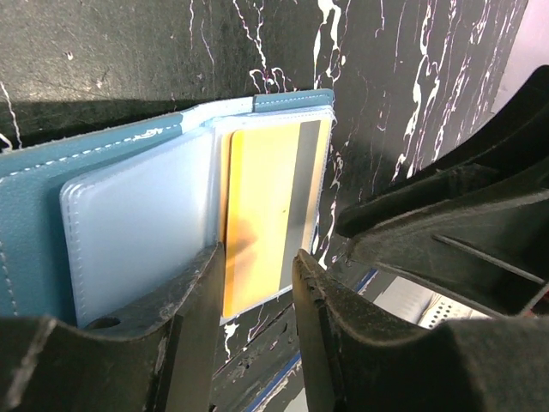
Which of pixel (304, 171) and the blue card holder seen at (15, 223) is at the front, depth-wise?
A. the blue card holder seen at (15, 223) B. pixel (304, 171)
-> A.
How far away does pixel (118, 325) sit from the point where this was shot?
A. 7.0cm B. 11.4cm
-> A.
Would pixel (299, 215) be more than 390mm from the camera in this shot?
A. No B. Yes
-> A.
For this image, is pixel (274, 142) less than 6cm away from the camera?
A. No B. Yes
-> A.
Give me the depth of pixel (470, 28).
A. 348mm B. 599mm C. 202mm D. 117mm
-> A.
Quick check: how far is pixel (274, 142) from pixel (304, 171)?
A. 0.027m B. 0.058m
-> A.
